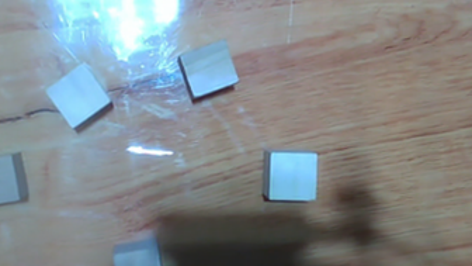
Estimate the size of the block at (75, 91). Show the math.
Physical size ≈ 3.0 cm
Opposite edges: (64, 76), (93, 116)
Size in the image = √((93 − 64)² + (116 − 76)²) = 49 px
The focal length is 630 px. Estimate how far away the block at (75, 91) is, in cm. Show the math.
Depth = focal length × physical size ÷ size in the image = 630 × 3.0 ÷ 49 = 38.6 cm
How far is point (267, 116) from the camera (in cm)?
42.5
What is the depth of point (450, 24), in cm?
42.2
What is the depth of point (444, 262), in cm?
43.7
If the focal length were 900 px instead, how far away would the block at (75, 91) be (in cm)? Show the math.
Depth = focal length × physical size ÷ size in the image = 900 × 3.0 ÷ 49 = 55.1 cm
